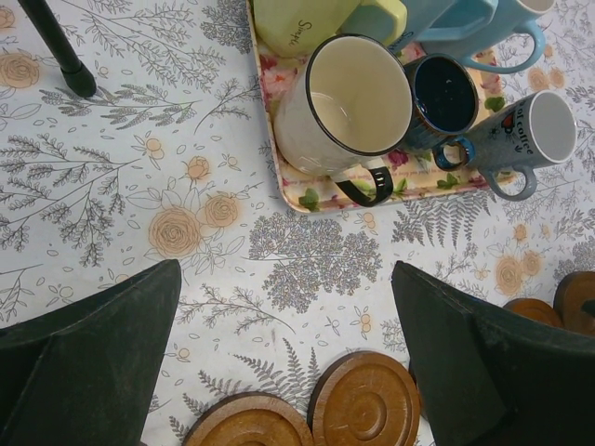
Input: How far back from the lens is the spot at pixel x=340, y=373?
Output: approx. 311 mm
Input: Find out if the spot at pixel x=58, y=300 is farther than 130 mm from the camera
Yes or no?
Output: yes
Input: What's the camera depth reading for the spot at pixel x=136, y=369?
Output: approx. 107 mm
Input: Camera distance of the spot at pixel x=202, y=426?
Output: approx. 266 mm
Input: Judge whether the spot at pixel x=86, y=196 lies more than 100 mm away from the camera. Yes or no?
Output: yes
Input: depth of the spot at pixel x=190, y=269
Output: approx. 287 mm
